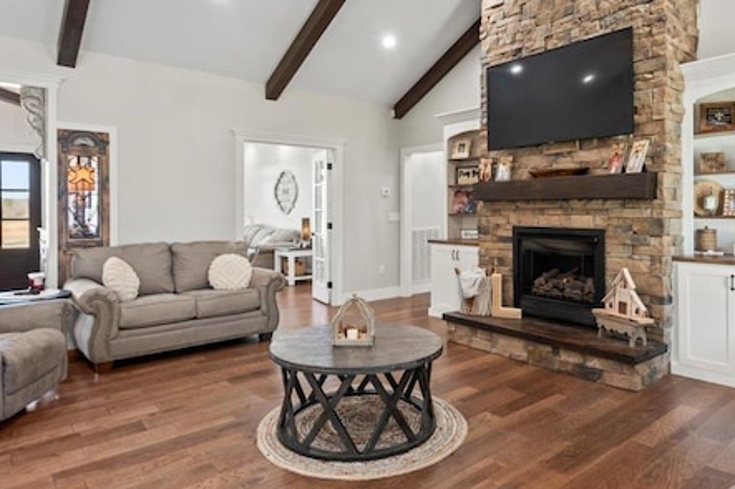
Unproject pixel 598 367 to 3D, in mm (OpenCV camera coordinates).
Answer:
(1722, 906, 3777)

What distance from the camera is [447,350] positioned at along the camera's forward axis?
4.68 meters

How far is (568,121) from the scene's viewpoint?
14.3 feet

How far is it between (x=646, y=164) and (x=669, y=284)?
3.13 ft

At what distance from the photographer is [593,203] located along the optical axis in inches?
168

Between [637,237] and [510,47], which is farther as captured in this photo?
[510,47]

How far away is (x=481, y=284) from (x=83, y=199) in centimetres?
399

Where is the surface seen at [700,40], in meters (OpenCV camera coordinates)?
(2.83, -1.73, 4.06)

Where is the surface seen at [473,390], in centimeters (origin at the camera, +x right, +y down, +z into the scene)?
(76, 103, 366)

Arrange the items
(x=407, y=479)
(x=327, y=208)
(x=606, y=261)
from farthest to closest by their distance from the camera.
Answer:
(x=327, y=208)
(x=606, y=261)
(x=407, y=479)

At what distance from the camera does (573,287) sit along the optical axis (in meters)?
4.51

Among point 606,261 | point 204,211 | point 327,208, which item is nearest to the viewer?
point 606,261

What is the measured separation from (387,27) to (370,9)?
374mm

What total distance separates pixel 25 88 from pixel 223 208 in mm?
2165

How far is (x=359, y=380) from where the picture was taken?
3.81 metres

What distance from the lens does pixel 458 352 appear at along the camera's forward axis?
4.61m

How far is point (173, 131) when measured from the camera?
18.2ft

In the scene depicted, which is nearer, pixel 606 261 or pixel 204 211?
pixel 606 261

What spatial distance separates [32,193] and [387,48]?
5.65 m

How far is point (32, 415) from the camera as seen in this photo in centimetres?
341

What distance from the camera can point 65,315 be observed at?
14.1 ft

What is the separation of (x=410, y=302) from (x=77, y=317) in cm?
396

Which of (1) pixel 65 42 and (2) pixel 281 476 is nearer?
(2) pixel 281 476
